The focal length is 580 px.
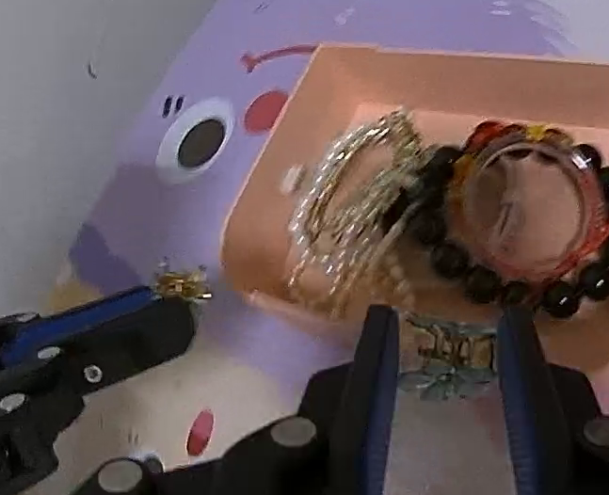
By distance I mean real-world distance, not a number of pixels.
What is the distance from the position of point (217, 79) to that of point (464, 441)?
0.300 meters

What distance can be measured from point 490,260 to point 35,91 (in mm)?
742

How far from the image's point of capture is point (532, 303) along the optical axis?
0.200 metres

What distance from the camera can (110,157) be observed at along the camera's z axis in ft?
2.857

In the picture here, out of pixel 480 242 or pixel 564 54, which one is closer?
pixel 480 242

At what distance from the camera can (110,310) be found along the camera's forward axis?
17.7 centimetres

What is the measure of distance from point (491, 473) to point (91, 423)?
0.233 meters

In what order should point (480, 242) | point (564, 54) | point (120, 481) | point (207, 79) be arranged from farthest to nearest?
1. point (207, 79)
2. point (564, 54)
3. point (480, 242)
4. point (120, 481)

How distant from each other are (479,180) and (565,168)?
5.0 cm

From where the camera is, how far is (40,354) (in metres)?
0.144

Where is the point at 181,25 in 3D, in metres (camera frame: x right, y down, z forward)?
(-0.219, -0.356, 0.898)

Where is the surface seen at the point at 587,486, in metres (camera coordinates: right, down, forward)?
(0.038, 0.035, 0.070)

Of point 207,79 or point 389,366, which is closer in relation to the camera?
point 389,366

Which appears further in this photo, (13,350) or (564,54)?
(564,54)

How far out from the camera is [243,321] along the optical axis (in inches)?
11.52

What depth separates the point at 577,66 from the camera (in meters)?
0.201

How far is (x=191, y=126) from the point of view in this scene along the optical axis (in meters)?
0.391

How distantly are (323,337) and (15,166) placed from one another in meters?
0.669

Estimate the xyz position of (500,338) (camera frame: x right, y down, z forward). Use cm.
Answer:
(3.9, 1.9, 11.2)

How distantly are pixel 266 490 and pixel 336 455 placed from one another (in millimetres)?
13

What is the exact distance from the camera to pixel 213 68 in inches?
16.23

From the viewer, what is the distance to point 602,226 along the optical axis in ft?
0.662

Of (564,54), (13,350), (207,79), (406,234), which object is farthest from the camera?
(207,79)
